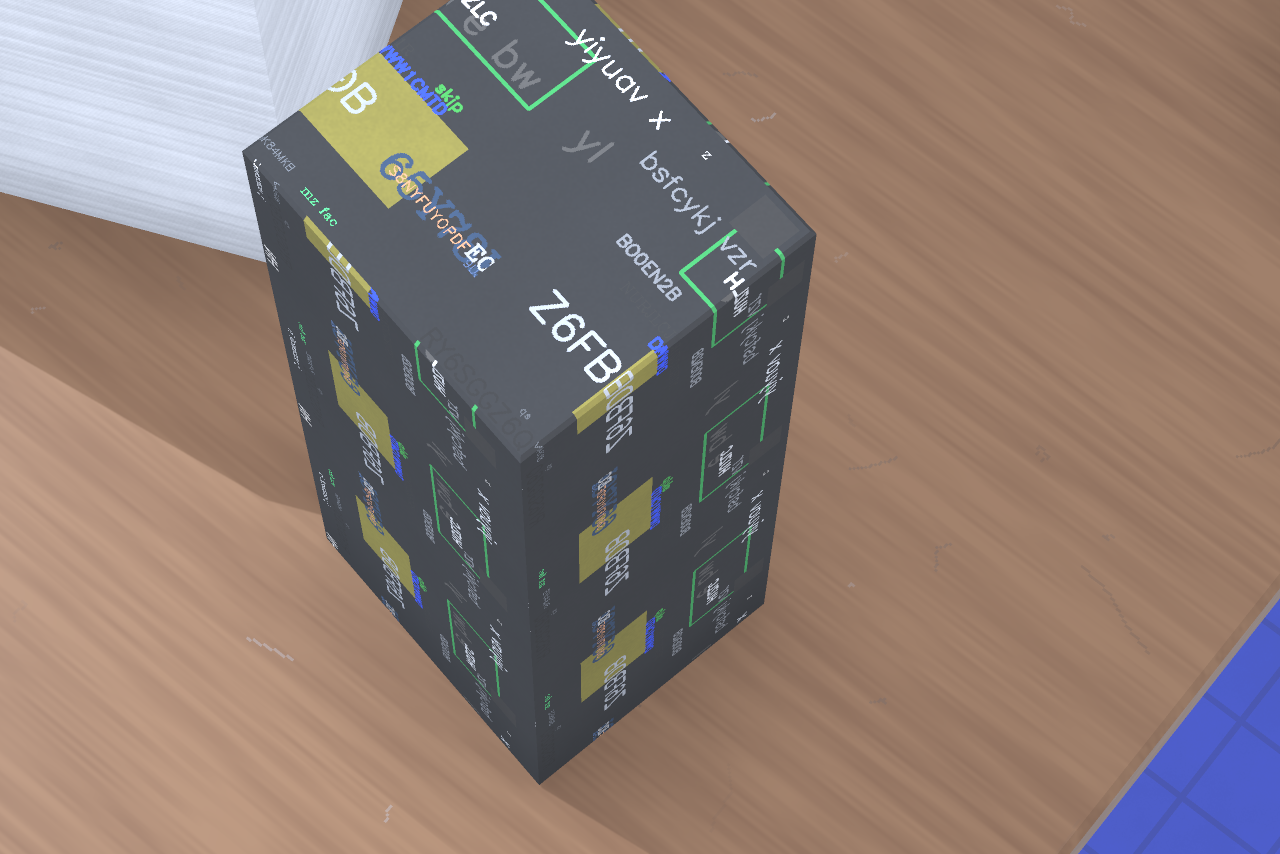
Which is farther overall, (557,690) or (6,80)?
(6,80)

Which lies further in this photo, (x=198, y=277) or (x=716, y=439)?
(x=198, y=277)

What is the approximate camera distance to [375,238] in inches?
22.23

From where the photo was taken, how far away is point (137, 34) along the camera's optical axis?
685mm

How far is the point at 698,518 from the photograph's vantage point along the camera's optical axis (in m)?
0.653

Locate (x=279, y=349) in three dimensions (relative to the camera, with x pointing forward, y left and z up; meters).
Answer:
(0.769, 0.083, 0.018)

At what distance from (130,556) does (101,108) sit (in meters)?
0.102

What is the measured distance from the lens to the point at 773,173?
2.582 feet

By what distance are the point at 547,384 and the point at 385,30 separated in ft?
0.843

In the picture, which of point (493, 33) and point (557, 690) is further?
point (557, 690)

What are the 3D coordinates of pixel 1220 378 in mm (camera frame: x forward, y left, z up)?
(769, -134, 11)

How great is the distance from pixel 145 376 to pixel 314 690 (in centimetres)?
8.6

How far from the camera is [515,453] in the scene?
55.1 cm

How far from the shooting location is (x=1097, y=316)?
2.540 ft

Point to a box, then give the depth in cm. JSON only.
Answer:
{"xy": [536, 356], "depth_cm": 55.7}

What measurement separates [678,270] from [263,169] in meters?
0.073

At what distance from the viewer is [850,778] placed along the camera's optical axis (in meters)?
0.732

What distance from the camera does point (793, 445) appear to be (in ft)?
2.498
